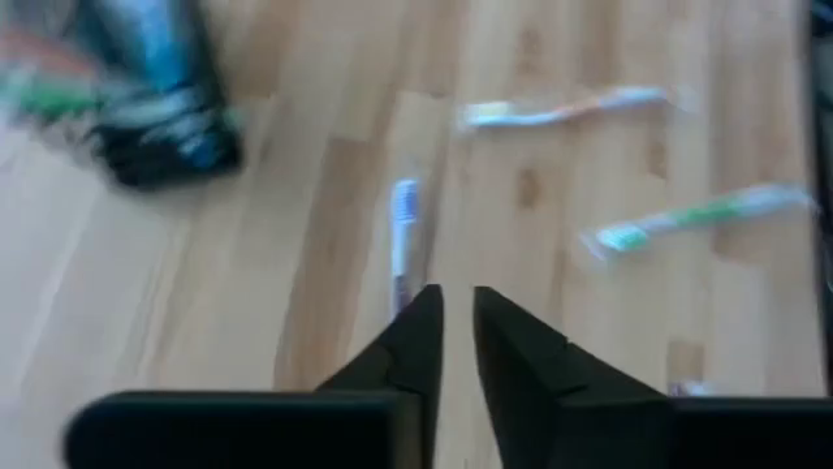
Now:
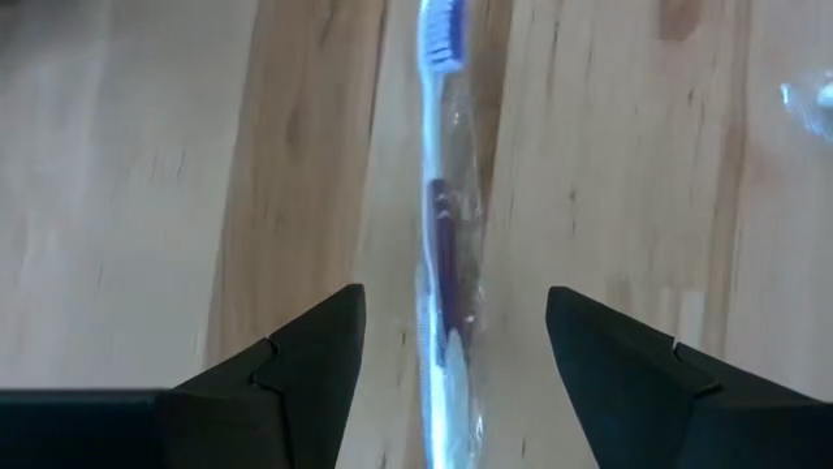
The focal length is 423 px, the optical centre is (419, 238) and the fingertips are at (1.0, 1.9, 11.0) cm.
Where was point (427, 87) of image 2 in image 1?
[396, 231]
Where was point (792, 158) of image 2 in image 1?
[589, 271]
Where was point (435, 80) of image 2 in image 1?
[401, 227]
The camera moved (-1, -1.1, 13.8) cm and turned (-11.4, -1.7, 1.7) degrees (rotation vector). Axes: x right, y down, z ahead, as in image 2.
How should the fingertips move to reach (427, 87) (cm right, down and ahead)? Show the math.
Same point in image 1: (396, 231)
Lens distortion: small
Corrected for the turn = (396, 231) rotated by (11.4, 1.7, -1.7) degrees = (407, 146)
Disparity in y = 146 - 87 = 59 px
Pixels from centre = 146 - 238 = -92 px
Depth = (focal length * move down - pixels from centre * move ahead) / disparity = (423 * (-1.1) - (-92) * 13.8) / 59 = (-465.3 - (-1269.6)) / 59 = 804.3 / 59 = 13.6 cm
Right of the camera = (x - centre x) * depth / focal length = (427 - 419) * 13.6 / 423 = 0.3 cm
Down from the camera = (y - centre y) * depth / focal length = (87 - 238) * 13.6 / 423 = -4.9 cm
Offset = (right, down, depth) - fingertips = (0.3, -4.9, 13.6) - (1.0, 1.9, 11.0) = (-0.7, -6.8, 2.6) cm
Is that point where the fingertips would close? no
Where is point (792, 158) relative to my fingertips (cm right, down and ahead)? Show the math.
Same point in image 1: (589, 271)
Lens distortion: small
Corrected for the turn = (589, 271) rotated by (11.4, 1.7, -1.7) degrees = (604, 181)
Disparity in x = 604 - 792 = -188 px
Pixels from centre = 604 - 419 = 185 px
Depth = (focal length * move right - pixels from centre * move ahead) / disparity = (423 * (-1) - 185 * 13.8) / (-188) = (-423 - 2553) / (-188) = -2976 / (-188) = 15.8 cm
Right of the camera ~ 14.1 cm
Down from the camera ~ -3.0 cm
Offset = (right, down, depth) - fingertips = (14.1, -3.0, 15.8) - (1.0, 1.9, 11.0) = (13.1, -4.9, 4.8) cm
Is that point where the fingertips would close? no
